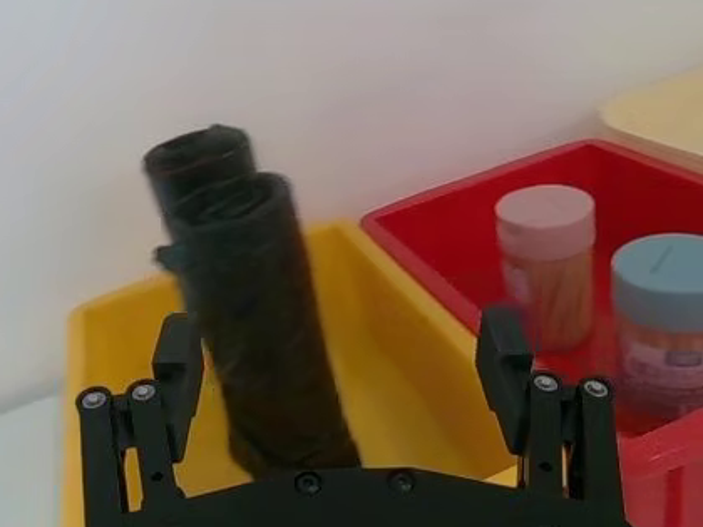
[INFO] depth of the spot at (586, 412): 5.8 inches
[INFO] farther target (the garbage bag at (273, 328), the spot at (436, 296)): the spot at (436, 296)
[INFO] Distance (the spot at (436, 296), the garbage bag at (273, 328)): 4.7 inches
